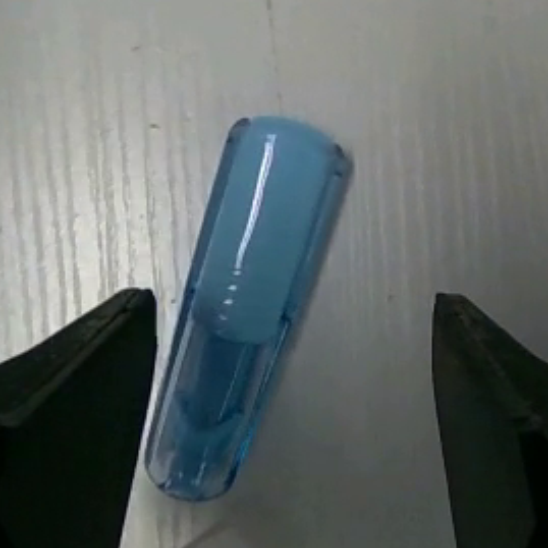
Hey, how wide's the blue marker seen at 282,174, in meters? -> 0.024 m
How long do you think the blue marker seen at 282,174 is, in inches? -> 3.3 in
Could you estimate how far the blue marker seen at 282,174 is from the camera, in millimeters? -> 171 mm
